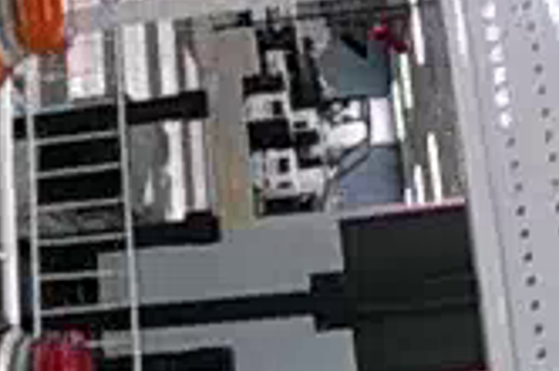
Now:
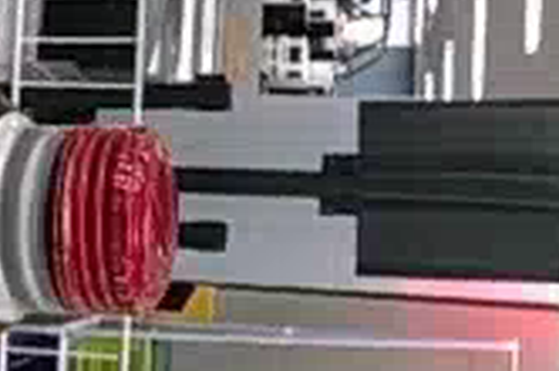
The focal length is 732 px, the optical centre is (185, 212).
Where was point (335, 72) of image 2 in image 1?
[325, 177]
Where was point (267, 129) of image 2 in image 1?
[256, 256]
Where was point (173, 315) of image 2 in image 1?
out of view
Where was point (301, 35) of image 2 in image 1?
[287, 147]
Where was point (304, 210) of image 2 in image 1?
[302, 328]
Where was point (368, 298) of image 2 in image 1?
out of view
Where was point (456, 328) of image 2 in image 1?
out of view
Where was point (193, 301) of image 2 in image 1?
out of view
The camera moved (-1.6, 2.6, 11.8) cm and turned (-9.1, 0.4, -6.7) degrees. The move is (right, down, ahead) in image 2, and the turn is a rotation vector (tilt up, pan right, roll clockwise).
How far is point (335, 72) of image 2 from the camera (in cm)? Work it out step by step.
Same point in image 1: (325, 177)
Lens distortion: small
Without the rotation = (325, 177) rotated by (9.1, -0.4, 6.7) degrees = (332, 76)
Shift in y = 76 - 72 = 4 px, too small to triangulate
Estimated depth: about 850.7 cm
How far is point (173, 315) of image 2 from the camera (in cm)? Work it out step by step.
Same point in image 1: out of view, so can't triangulate
Estimated depth: about 202.7 cm
